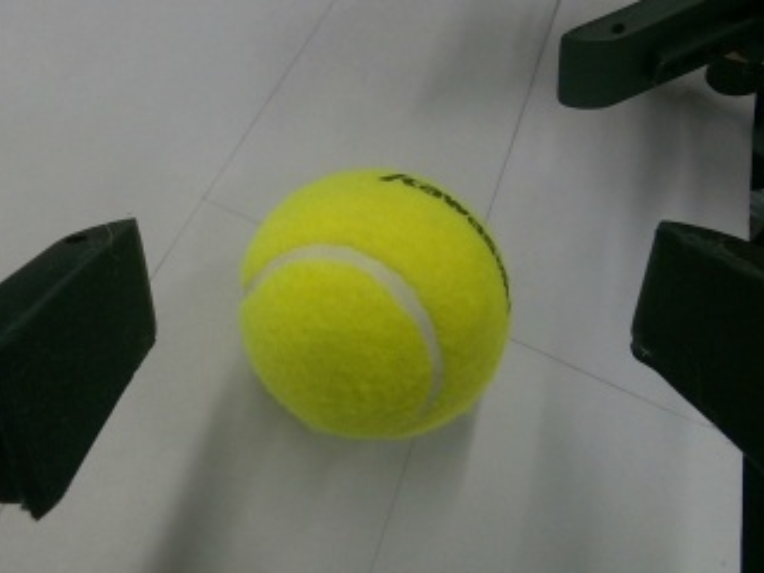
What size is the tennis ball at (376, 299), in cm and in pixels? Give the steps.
Real size ~ 6.0 cm
Endpoints: (376, 170), (376, 438)
Size in pixels = 438 - 170 = 268 px
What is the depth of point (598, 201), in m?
0.210
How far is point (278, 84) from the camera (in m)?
0.200
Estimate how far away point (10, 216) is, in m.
0.157
